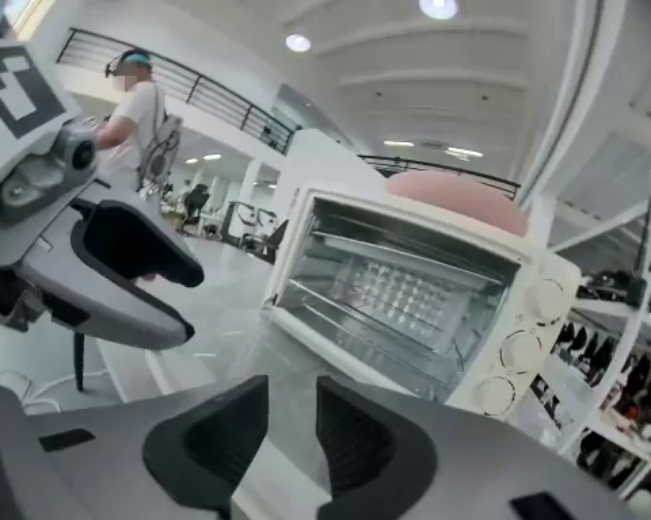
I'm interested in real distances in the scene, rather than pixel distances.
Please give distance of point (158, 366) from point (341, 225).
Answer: Around 37 centimetres.
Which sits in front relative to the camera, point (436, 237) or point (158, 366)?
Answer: Point (158, 366) is nearer the lens.
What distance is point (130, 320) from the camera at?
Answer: Somewhere near 7 centimetres.
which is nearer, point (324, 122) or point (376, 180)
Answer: Looks like point (376, 180).
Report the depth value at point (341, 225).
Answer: It's roughly 41 centimetres from the lens.
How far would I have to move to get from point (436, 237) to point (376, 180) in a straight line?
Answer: They're about 391 centimetres apart.
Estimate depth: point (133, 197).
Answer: Estimated at 11 centimetres.
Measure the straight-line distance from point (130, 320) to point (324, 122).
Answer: Looks like 743 centimetres.
